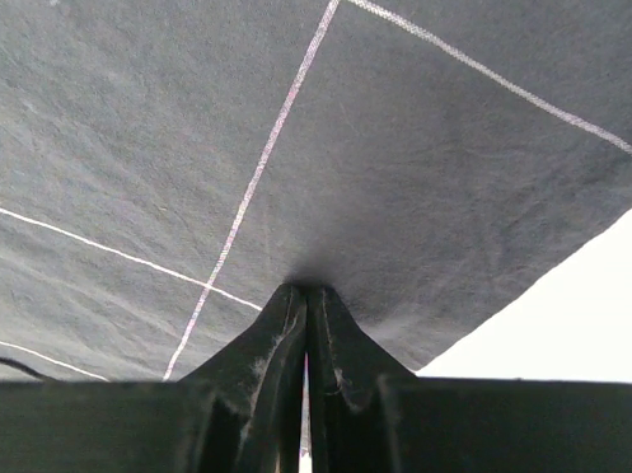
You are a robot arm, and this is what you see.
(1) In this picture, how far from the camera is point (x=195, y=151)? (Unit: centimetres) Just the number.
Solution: 13.2
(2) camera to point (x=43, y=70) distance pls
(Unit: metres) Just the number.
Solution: 0.119
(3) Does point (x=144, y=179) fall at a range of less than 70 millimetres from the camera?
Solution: no
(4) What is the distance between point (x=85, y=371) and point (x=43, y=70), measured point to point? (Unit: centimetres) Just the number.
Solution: 15.8
